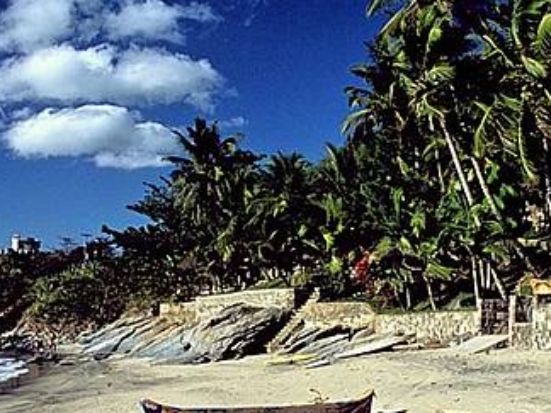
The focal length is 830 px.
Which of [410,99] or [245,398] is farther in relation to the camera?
[410,99]

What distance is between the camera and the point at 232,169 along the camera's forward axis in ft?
175

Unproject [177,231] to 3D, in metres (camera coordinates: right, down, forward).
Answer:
(-6.77, 1.81, 59.05)

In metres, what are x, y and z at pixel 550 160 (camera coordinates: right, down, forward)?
(8.59, -1.44, 25.24)

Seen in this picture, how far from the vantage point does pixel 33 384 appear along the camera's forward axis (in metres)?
32.4

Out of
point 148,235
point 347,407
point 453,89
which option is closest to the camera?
point 347,407

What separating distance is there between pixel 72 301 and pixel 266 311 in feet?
111

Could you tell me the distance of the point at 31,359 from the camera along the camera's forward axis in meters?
50.0

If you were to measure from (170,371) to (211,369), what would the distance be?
219 cm

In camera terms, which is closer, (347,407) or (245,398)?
(347,407)

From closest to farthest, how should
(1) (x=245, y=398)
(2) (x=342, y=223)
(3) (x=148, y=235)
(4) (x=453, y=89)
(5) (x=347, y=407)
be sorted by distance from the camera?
(5) (x=347, y=407) → (1) (x=245, y=398) → (4) (x=453, y=89) → (2) (x=342, y=223) → (3) (x=148, y=235)

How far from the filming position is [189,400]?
20.5 meters

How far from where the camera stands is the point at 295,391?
19543 millimetres

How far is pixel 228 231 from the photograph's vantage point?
48763mm

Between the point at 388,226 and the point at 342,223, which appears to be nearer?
the point at 388,226

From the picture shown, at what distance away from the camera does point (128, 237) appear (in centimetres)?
6275

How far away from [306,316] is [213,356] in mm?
4800

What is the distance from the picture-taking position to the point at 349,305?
116 feet

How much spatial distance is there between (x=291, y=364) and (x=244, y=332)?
7.95 metres

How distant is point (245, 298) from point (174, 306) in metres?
10.6

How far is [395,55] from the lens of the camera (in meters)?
29.1

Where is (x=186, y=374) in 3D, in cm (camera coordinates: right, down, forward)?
(-304, 581, 2890)

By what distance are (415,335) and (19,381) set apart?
657 inches
